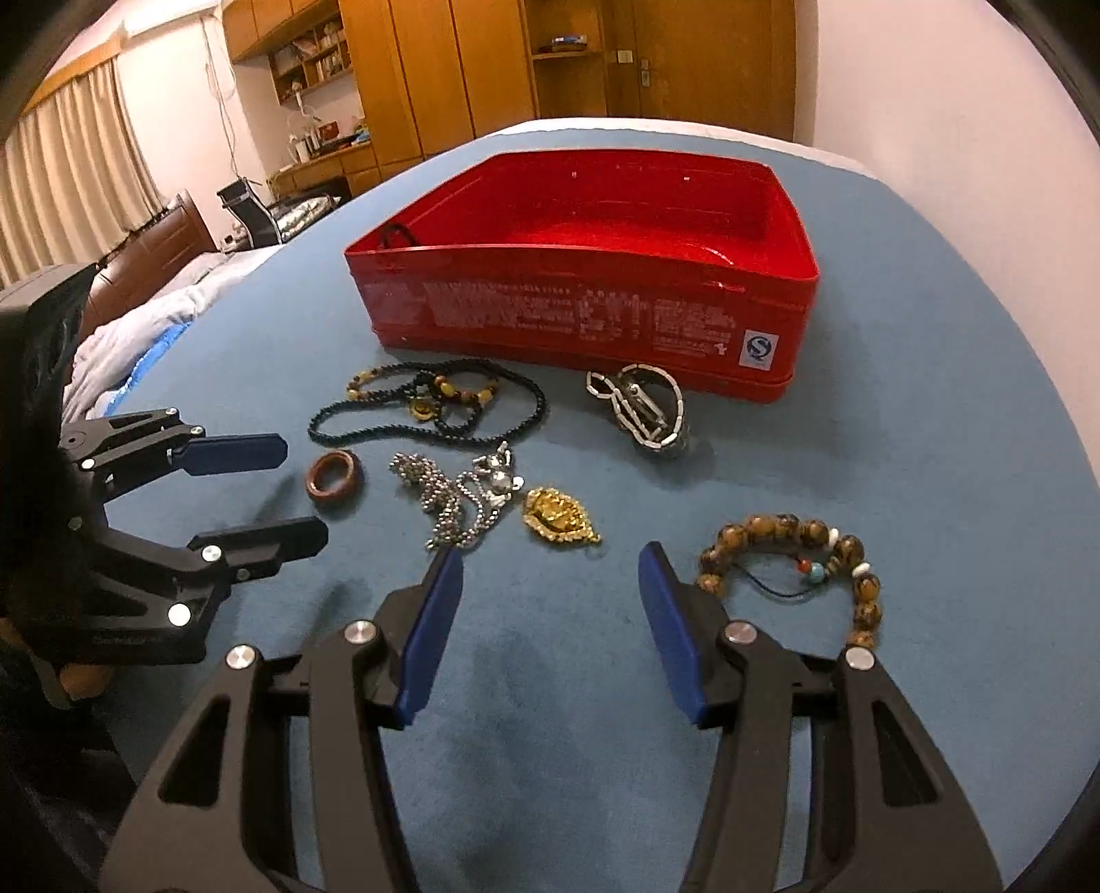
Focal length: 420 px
Prompt: the depth at the red tray seen at column 592, row 303? [centimetres] No need to be exact. Write numbers in words.
Response: Eighteen centimetres.

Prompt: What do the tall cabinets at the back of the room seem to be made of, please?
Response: They seem to be made of wood.

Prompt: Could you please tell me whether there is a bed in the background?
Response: Yes, part of a bed can be seen in the background on the left.

Prompt: How wide does the gold pendant seen at column 559, row 517 measure? [centimetres] No need to be exact. Write numbers in words.
Response: Two centimetres.

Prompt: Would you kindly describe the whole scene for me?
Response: Several pieces of jewelry, including necklaces, a beaded bracelet and a gold leaf-shaped ornament, are spread on a blue surface in front of an open red container. Black gripper jaws with blue pads reach in from the bottom and the left. Behind them is a bedroom with a bed, curtains, wooden cabinets and a door.

